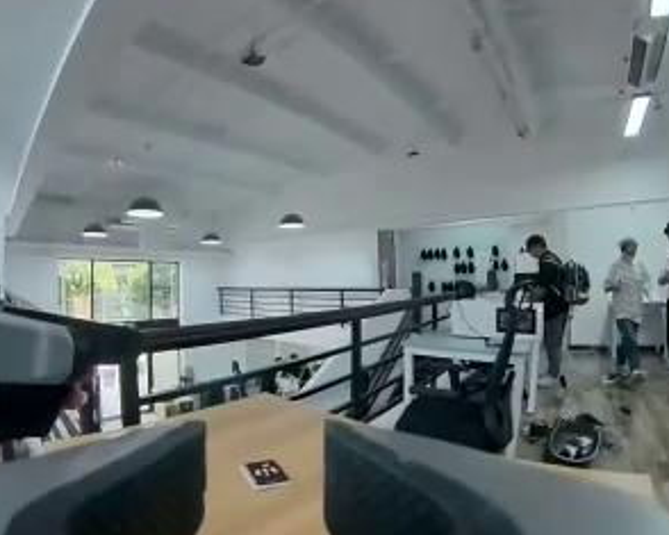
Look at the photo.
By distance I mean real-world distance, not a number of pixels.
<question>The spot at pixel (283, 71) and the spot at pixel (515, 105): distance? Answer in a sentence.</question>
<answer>It's about 3.07 metres.</answer>
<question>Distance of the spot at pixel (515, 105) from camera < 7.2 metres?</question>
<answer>Yes</answer>
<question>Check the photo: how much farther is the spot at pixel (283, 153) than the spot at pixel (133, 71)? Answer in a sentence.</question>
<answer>The gap is 2.99 metres.</answer>
